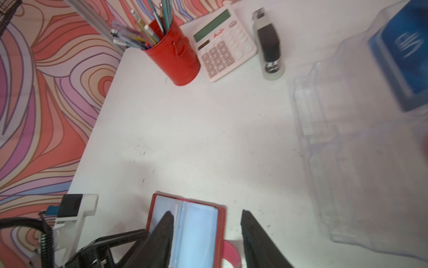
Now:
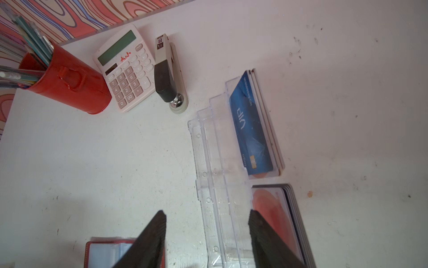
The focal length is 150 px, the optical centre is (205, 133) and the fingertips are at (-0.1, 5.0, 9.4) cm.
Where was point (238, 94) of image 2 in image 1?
[405, 17]
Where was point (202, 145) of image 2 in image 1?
[304, 107]
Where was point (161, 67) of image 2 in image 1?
[266, 29]
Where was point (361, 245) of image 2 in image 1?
out of view
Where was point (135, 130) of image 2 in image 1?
[222, 97]
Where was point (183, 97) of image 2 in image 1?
[280, 64]
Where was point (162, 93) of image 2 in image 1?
[269, 50]
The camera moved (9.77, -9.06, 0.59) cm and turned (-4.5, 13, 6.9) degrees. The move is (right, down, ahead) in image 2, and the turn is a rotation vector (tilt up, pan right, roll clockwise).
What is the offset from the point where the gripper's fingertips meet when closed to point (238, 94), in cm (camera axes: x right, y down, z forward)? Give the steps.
In image 1: (405, 17)
Lens distortion: small
Corrected for the turn = (405, 17) rotated by (4.5, -13, -6.9) degrees = (328, 7)
Shift in x = 328 - 238 = 90 px
Pixels from centre = 328 - 205 = 123 px
Depth = (focal length * move right - pixels from centre * move ahead) / shift = (150 * 9.77 - 123 * 0.59) / 90 = (1465.5 - 72.57) / 90 = 1392.93 / 90 = 15.5 cm
Right of the camera: about 3.5 cm
Down from the camera: about -3.8 cm
From the fingertips = (right, down, depth) - fingertips = (3.5, -3.8, 15.5) - (-0.1, 5.0, 9.4) = (3.6, -8.8, 6.1) cm
If I closed now, would that point be between the fingertips? no
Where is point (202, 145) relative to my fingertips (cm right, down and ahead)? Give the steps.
In image 1: (304, 107)
Lens distortion: small
Corrected for the turn = (304, 107) rotated by (4.5, -13, -6.9) degrees = (258, 89)
Shift in x = 258 - 202 = 56 px
Pixels from centre = 258 - 205 = 53 px
Depth = (focal length * move right - pixels from centre * move ahead) / shift = (150 * 9.77 - 53 * 0.59) / 56 = (1465.5 - 31.27) / 56 = 1434.23 / 56 = 25.6 cm
Right of the camera: about -0.5 cm
Down from the camera: about 1.9 cm
From the fingertips = (right, down, depth) - fingertips = (-0.5, 1.9, 25.6) - (-0.1, 5.0, 9.4) = (-0.4, -3.1, 16.2) cm
If I closed now, would that point be between the fingertips? no
